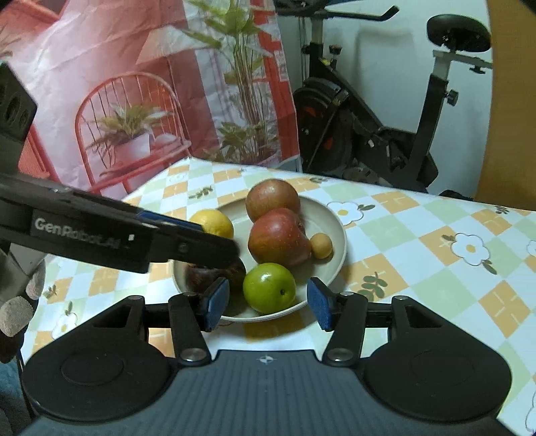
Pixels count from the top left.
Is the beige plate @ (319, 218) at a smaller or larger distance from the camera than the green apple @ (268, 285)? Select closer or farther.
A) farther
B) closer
A)

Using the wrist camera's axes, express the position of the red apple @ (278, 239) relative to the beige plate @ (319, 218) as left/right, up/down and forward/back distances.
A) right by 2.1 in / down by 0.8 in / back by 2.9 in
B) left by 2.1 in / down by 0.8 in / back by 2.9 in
B)

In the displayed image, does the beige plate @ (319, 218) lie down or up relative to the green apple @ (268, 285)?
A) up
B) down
A)

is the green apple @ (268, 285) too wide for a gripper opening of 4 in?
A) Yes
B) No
B)

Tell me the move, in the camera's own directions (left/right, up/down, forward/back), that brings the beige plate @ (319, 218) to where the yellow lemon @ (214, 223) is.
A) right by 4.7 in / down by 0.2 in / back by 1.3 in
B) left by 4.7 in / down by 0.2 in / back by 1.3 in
B)

